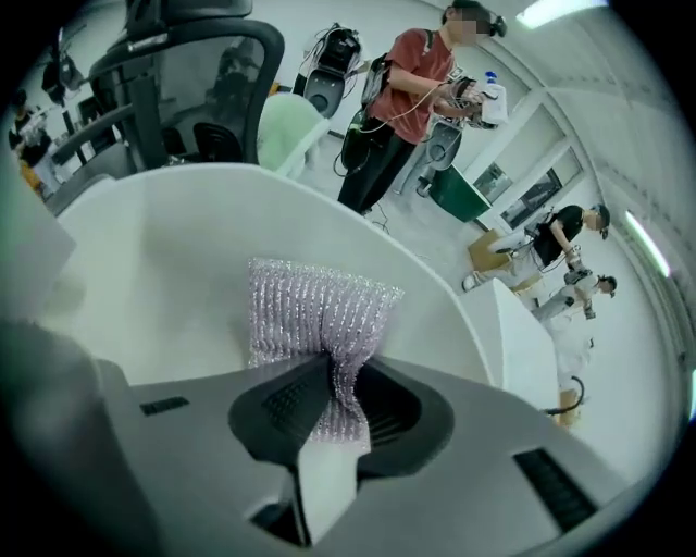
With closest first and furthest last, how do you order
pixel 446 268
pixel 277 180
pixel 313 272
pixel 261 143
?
pixel 277 180, pixel 313 272, pixel 261 143, pixel 446 268

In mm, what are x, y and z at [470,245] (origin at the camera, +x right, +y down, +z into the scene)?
(1738, -402, 1985)

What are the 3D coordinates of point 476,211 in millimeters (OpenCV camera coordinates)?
(2077, -997, 2136)

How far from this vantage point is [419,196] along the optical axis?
2188 mm

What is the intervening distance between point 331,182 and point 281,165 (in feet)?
3.947

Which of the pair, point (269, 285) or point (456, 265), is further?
point (456, 265)

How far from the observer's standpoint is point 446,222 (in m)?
2.116

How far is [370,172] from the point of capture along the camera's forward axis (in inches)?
31.97

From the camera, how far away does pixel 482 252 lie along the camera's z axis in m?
1.749

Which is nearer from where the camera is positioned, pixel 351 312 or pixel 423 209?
pixel 351 312

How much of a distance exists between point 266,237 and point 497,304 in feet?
3.215

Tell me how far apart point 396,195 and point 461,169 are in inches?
64.15

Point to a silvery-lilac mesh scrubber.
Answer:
(313,310)

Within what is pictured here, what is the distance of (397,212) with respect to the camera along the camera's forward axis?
1.738 m

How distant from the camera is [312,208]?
96 mm

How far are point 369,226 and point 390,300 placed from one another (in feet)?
0.159

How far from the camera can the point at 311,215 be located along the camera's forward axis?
0.096 meters

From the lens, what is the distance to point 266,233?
3.69 inches
